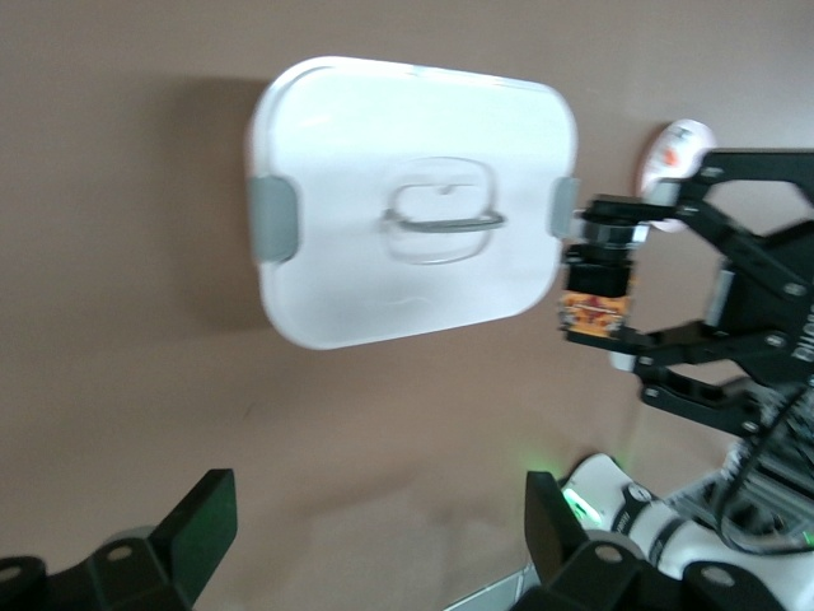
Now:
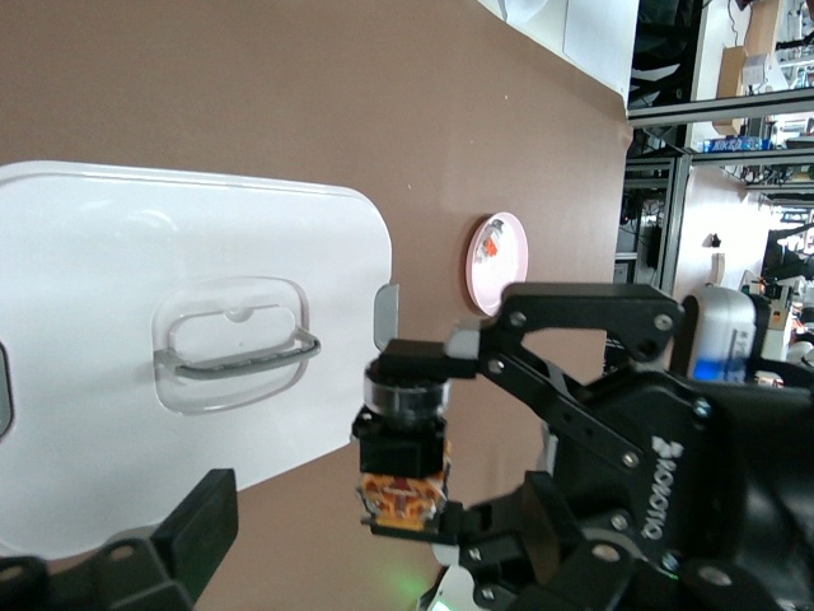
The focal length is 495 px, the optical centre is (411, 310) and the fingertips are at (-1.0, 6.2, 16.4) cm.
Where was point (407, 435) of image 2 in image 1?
[604, 262]
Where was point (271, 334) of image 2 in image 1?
[465, 208]
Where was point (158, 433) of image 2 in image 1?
[380, 274]
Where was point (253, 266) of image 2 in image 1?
[458, 149]
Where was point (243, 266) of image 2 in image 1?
[450, 149]
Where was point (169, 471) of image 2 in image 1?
[385, 305]
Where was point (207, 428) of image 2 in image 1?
[413, 277]
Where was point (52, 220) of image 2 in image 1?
[332, 103]
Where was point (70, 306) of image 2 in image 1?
[336, 168]
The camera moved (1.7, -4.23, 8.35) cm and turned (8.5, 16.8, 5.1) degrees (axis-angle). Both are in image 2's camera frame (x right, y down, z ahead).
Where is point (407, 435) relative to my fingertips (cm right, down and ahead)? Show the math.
Match in image 1: (604, 262)
Lens distortion: small
Without the rotation = (604, 262) rotated by (-8.5, -16.8, -5.1) degrees = (448, 327)
Disparity in y = 327 − 435 = -108 px
Pixels from centre = 327 − 310 = 17 px
Depth = (focal length × move down − pixels from centre × move ahead) / disparity = (495 × (-4.23) − 17 × 8.35) / (-108) = (-2093.85 − 141.95) / (-108) = -2235.8 / (-108) = 20.7 cm
Right of the camera = (x − centre x) × depth / focal length = (407 − 411) × 20.7 / 495 = -0.2 cm
Down from the camera = (y − centre y) × depth / focal length = (435 − 310) × 20.7 / 495 = 5.2 cm
From the fingertips = (right, down, depth) − fingertips = (-0.2, 5.2, 20.7) − (-1.0, 6.2, 16.4) = (0.8, -1.0, 4.3) cm
Between the fingers? no
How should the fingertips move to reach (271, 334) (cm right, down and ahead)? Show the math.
Match in image 1: (465, 208)
Lens distortion: small
Without the rotation = (465, 208) rotated by (-8.5, -16.8, -5.1) degrees = (313, 285)
Disparity in y = 285 − 334 = -49 px
Pixels from centre = 285 − 310 = -25 px
Depth = (focal length × move down − pixels from centre × move ahead) / disparity = (495 × (-4.23) − (-25) × 8.35) / (-49) = (-2093.85 − (-208.75)) / (-49) = -1885.1 / (-49) = 38.5 cm
Right of the camera = (x − centre x) × depth / focal length = (271 − 411) × 38.5 / 495 = -10.9 cm
Down from the camera = (y − centre y) × depth / focal length = (334 − 310) × 38.5 / 495 = 1.9 cm
From the fingertips = (right, down, depth) − fingertips = (-10.9, 1.9, 38.5) − (-1.0, 6.2, 16.4) = (-9.9, -4.3, 22.1) cm
Between the fingers? no
